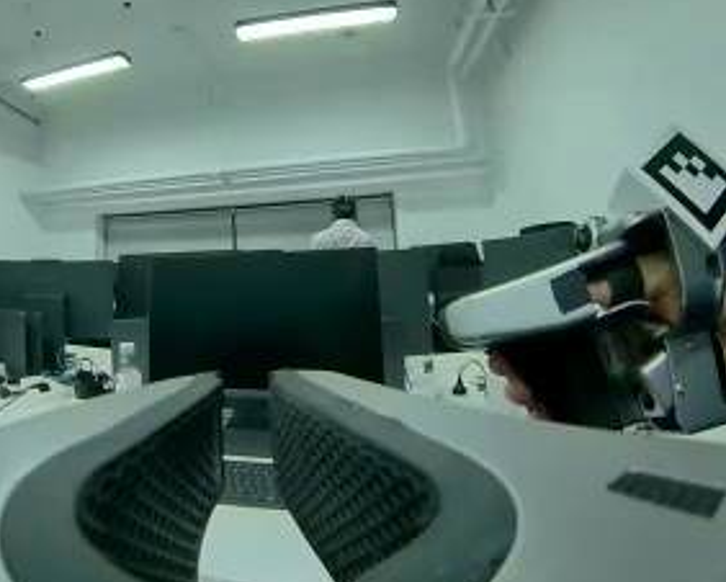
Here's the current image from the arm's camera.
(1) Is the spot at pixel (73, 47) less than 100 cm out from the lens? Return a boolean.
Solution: False
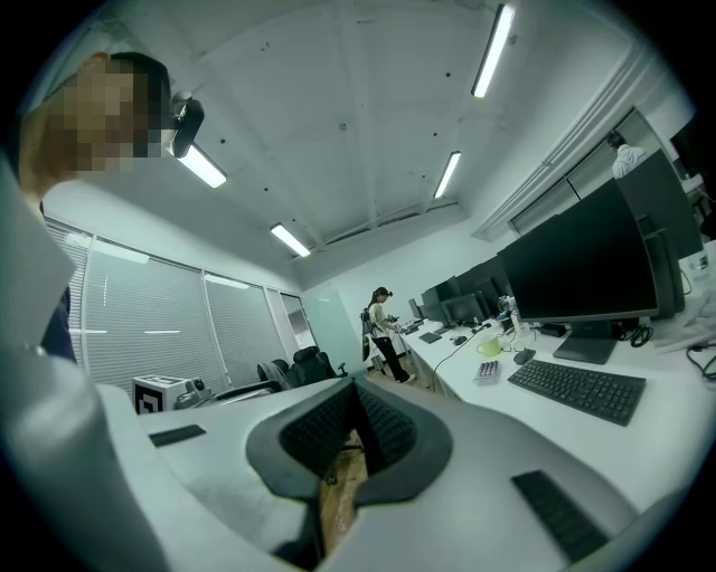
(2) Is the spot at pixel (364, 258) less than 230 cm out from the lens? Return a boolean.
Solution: False
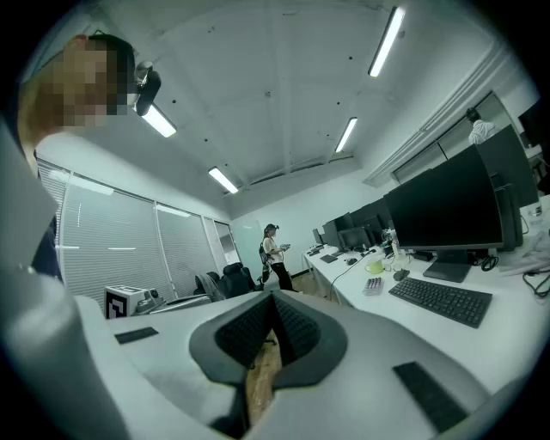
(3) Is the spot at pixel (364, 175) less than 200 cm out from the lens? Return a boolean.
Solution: False
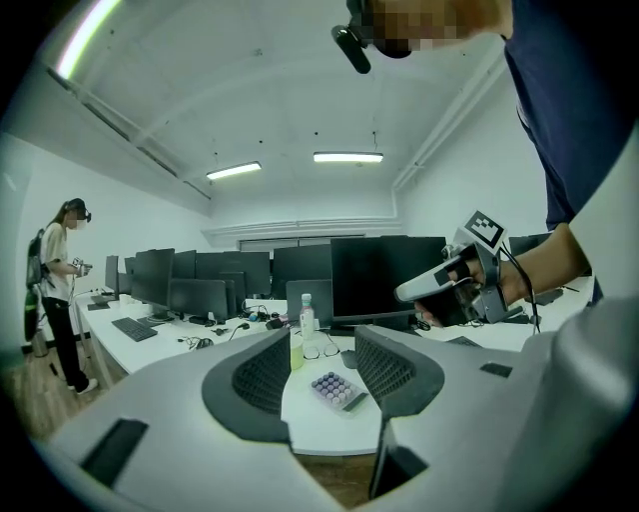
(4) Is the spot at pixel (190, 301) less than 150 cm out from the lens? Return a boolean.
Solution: True
